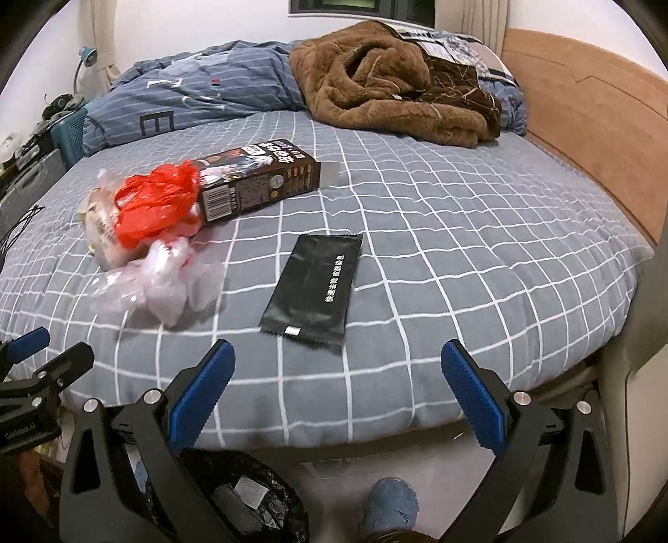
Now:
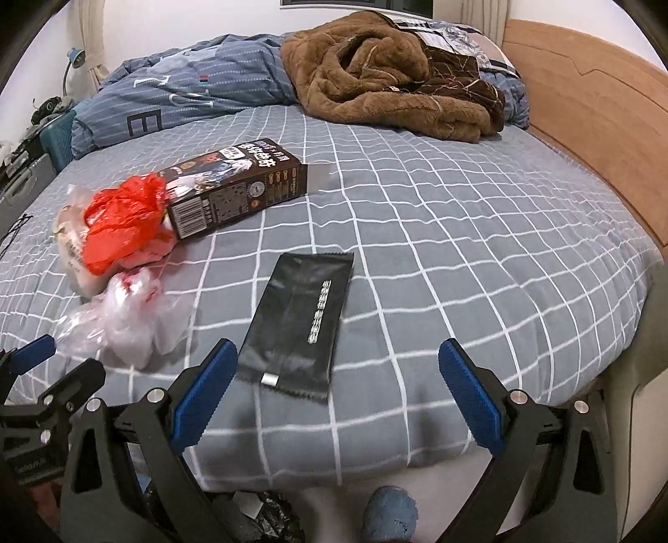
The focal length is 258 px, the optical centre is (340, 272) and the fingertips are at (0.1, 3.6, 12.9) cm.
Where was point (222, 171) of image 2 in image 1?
[247, 164]
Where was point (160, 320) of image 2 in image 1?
[197, 280]
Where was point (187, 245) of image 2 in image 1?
[213, 228]
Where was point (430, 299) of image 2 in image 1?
[428, 274]
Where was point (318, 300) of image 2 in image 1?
[333, 270]
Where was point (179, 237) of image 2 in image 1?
[206, 219]
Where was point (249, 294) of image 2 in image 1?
[273, 265]
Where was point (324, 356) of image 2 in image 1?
[339, 312]
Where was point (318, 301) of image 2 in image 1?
[333, 271]
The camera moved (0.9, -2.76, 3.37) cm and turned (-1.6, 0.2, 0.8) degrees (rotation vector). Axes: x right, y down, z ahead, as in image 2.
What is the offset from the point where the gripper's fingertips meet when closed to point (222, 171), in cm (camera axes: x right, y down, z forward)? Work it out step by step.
In image 1: (247, 164)
Lens distortion: too large to triangulate
Depth by eye: about 22.7 cm
Right of the camera: about -11.9 cm
Down from the camera: about -10.3 cm
From the fingertips = (right, down, depth) - fingertips = (-11.9, -10.3, 22.7) - (0.1, 3.6, 12.9) = (-12.0, -13.9, 9.8) cm
Between the fingers? no
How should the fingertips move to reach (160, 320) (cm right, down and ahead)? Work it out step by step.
In image 1: (197, 280)
Lens distortion: too large to triangulate
Depth by eye: about 14.6 cm
Right of the camera: about -12.6 cm
Down from the camera: about 3.4 cm
From the fingertips = (right, down, depth) - fingertips = (-12.6, 3.4, 14.6) - (0.1, 3.6, 12.9) = (-12.7, -0.2, 1.7) cm
Between the fingers? no
